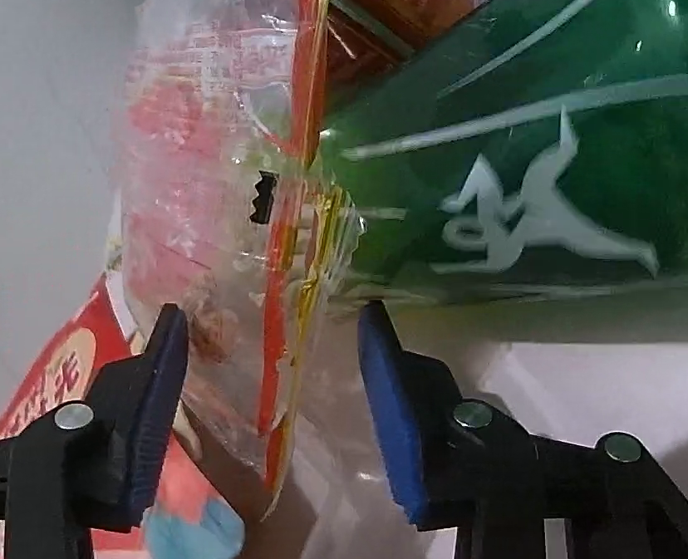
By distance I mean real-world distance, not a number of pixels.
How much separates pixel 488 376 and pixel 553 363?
0.020 meters

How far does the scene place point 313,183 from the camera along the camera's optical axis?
0.296 feet

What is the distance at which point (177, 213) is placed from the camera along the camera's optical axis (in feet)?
0.397

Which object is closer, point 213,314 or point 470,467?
point 470,467

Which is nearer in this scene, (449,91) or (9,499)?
(9,499)

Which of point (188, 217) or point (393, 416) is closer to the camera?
point (393, 416)

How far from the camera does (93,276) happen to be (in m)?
0.468

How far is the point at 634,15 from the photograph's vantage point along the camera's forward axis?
0.185 ft

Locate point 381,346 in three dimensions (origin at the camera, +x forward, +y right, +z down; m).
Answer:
(0.102, 0.008, 0.014)

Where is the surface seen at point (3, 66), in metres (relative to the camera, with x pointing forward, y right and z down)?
(0.460, -0.394, -0.238)

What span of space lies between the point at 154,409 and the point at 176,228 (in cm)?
5.2

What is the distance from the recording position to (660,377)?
0.331 ft

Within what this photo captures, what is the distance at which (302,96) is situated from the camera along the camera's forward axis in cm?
8.5

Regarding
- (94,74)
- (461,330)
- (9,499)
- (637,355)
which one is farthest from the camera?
(94,74)

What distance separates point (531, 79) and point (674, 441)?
8.5 cm

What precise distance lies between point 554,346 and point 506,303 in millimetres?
20

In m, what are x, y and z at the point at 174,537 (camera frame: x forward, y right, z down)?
(0.118, -0.041, 0.070)

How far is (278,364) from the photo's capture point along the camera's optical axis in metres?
0.099

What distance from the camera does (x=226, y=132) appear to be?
10.2 centimetres

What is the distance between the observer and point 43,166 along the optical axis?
468 millimetres

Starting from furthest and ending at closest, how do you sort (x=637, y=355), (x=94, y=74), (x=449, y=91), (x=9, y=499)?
1. (x=94, y=74)
2. (x=637, y=355)
3. (x=449, y=91)
4. (x=9, y=499)

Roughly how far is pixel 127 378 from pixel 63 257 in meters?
0.433

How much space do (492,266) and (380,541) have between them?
0.097 meters
